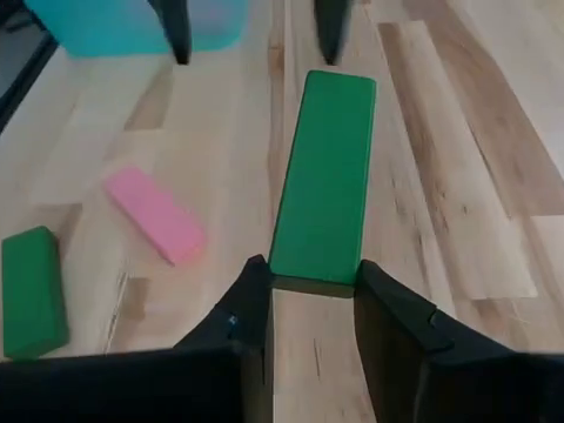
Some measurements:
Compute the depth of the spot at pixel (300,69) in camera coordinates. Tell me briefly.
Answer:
Depth: 32.4cm.
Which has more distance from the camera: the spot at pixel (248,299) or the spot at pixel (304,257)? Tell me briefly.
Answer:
The spot at pixel (304,257) is the more distant one.
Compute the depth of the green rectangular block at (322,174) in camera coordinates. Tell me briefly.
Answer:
Close to 11.3cm.
